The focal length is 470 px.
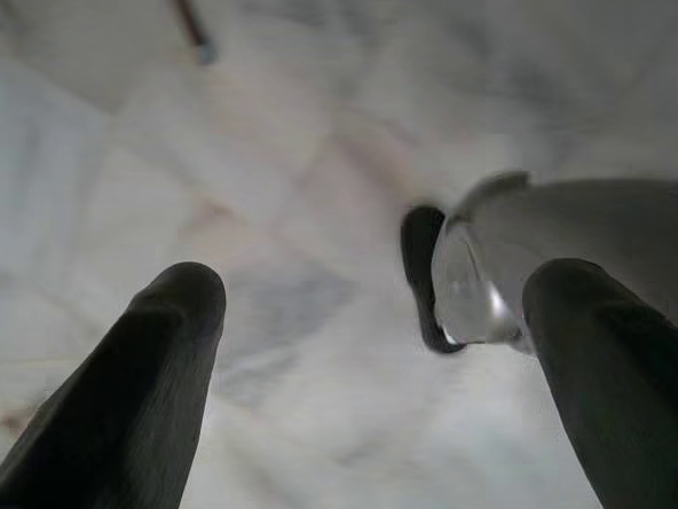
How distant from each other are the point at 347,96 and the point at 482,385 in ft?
1.36

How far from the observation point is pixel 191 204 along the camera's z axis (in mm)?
629

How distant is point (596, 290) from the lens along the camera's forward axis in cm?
8.5

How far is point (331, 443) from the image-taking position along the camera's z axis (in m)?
0.64

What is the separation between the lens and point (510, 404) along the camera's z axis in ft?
1.99

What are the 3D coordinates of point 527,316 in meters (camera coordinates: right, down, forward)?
(0.043, 0.014, 0.105)

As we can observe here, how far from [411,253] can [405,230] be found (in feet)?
0.10

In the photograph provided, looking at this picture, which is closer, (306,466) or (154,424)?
(154,424)

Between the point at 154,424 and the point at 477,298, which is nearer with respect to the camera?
the point at 154,424

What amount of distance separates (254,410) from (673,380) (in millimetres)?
641

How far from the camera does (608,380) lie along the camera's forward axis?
0.233 feet

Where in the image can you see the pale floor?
(294, 125)

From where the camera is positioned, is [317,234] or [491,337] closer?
[491,337]

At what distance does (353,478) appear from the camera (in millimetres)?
640

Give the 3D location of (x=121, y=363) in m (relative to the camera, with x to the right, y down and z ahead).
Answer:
(-0.030, 0.015, 0.065)

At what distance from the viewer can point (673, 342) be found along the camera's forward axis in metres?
0.07

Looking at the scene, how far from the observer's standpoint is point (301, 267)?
0.62 m
